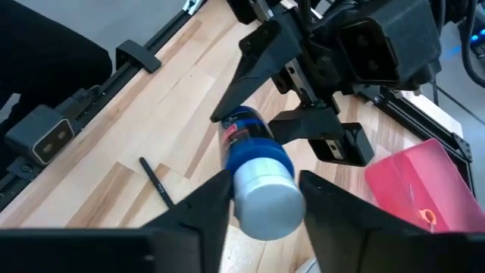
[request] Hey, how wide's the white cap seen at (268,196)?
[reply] 2.5 cm.
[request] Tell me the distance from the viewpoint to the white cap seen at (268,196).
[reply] 8.8 cm.
